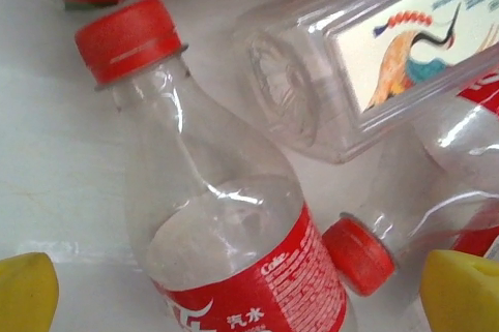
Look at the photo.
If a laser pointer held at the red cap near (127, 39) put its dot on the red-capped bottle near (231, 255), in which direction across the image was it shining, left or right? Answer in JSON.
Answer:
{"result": "right"}
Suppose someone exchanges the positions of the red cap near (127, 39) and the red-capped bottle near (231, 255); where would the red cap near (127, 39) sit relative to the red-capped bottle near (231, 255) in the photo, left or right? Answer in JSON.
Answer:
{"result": "right"}
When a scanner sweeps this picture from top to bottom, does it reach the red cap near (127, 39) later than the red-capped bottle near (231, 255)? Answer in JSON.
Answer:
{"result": "no"}
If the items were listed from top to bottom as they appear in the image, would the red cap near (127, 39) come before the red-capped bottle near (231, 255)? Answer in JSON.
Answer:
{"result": "yes"}
